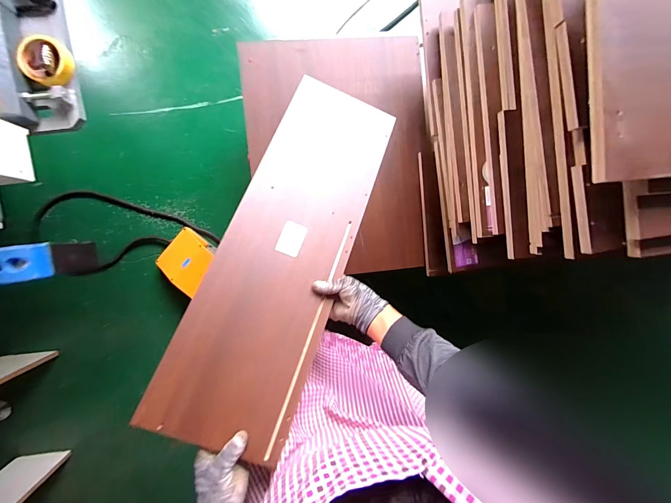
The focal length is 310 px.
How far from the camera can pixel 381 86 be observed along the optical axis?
3.244 feet

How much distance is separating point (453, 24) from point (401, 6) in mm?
789

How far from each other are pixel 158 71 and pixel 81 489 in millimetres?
1845

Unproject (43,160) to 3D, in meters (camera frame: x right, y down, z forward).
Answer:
(-1.095, -0.341, 1.171)

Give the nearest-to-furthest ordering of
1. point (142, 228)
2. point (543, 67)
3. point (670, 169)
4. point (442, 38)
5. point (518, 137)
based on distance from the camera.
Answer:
point (670, 169)
point (543, 67)
point (518, 137)
point (442, 38)
point (142, 228)

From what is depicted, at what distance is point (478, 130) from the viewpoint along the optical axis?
732 mm

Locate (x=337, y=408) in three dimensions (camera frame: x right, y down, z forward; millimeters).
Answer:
(4, 290, 577)

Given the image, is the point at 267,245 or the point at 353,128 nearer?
the point at 267,245

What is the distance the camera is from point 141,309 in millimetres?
1291

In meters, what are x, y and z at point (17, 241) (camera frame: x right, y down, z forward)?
(-1.131, -0.034, 1.111)

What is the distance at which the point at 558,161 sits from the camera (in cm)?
57.4

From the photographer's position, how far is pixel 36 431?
1266mm

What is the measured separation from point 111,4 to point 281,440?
1.647 meters

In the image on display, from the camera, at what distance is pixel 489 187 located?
2.411ft

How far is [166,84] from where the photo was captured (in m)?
1.248

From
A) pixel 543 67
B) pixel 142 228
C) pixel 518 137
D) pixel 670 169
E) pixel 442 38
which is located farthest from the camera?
pixel 142 228

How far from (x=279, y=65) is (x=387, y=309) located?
2.560ft

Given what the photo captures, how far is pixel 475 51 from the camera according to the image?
0.723 m

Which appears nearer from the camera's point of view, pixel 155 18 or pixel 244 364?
pixel 244 364

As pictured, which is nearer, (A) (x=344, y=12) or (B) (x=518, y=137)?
(B) (x=518, y=137)

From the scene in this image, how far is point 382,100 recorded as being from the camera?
993 mm

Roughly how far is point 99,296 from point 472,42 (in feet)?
4.934

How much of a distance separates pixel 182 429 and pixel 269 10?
4.935 feet
